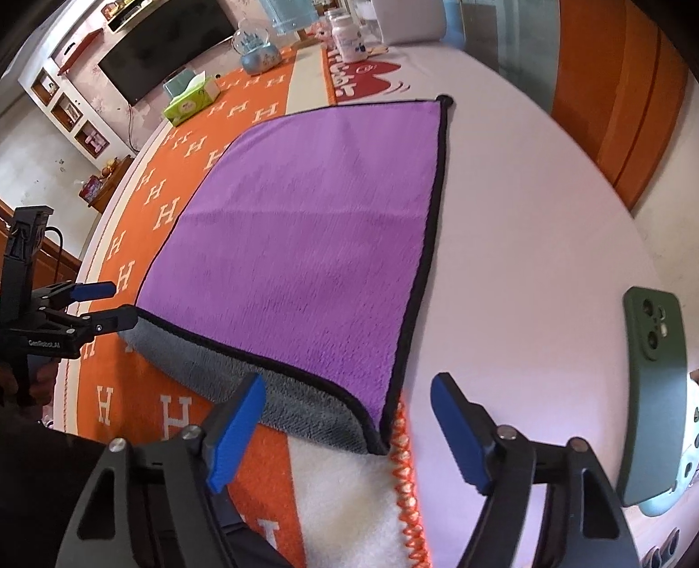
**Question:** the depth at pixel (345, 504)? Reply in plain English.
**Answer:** About 12.3 cm.

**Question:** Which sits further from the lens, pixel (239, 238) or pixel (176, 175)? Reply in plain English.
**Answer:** Pixel (176, 175) is the more distant one.

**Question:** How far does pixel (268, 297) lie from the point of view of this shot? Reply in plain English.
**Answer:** Estimated at 19.6 cm.

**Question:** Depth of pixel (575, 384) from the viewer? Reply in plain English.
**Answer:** Its depth is about 11.9 cm.

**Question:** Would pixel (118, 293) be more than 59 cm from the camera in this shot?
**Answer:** No.

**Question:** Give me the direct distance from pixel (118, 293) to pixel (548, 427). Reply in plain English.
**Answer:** roughly 46.6 cm

